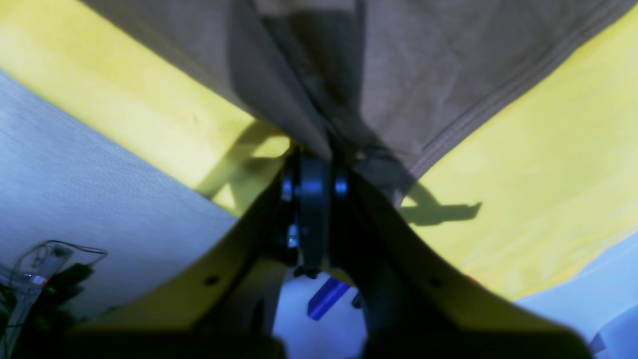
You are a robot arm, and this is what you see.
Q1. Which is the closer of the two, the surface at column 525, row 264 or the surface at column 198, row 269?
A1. the surface at column 198, row 269

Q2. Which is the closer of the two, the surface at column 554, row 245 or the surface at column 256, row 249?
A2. the surface at column 256, row 249

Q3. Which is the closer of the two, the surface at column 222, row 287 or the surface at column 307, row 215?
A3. the surface at column 222, row 287

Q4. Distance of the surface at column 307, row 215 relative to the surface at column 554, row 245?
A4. 17.5 cm

